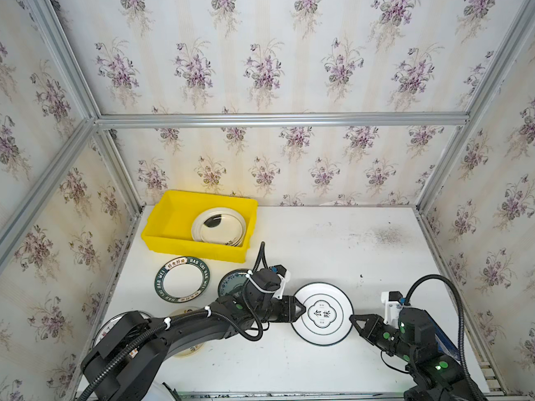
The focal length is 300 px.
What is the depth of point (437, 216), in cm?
121.4
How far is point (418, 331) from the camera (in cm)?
61.2
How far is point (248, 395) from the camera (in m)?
0.811
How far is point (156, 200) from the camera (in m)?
1.243
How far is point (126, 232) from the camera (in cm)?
119.9
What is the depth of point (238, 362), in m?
0.839
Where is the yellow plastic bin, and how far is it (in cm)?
(209, 226), 111.4 cm
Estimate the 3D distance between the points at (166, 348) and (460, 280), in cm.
103.1
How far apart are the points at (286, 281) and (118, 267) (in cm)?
67.2
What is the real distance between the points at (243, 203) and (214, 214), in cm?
14.5
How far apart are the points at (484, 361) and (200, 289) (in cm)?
87.6
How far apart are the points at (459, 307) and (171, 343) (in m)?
0.542
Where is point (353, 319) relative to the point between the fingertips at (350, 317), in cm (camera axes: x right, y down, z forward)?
0.4, 0.2, -1.3
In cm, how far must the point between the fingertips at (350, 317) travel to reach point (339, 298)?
6.0
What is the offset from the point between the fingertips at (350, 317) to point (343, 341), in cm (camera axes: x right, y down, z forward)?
-2.8, 5.3, -3.8
